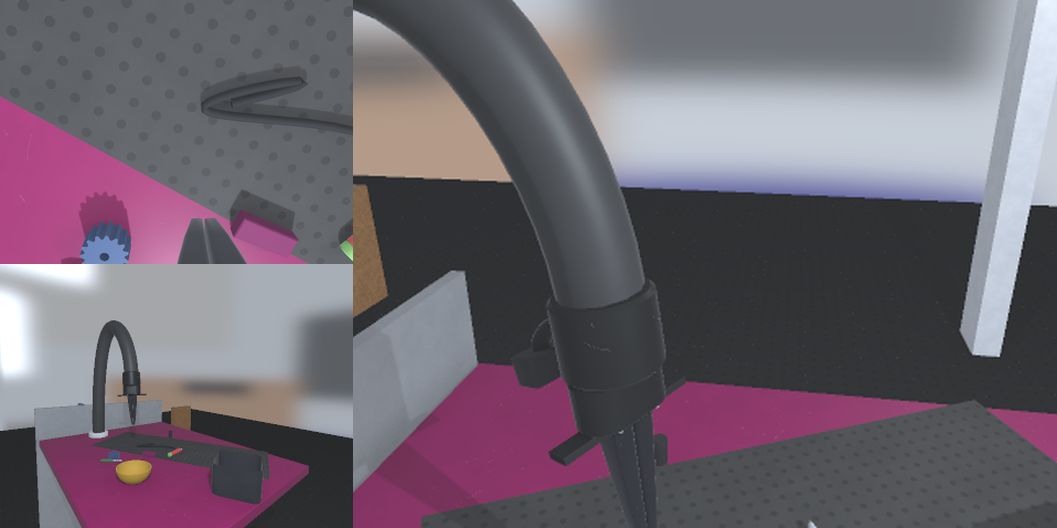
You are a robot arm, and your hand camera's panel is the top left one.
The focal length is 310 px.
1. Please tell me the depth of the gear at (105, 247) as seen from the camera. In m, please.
0.24 m
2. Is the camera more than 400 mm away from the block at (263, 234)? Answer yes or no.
no
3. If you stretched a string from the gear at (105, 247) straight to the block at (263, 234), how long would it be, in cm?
12 cm
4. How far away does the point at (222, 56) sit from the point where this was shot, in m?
0.22 m
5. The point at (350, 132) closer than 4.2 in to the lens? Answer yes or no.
no
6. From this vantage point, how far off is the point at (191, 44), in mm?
220 mm
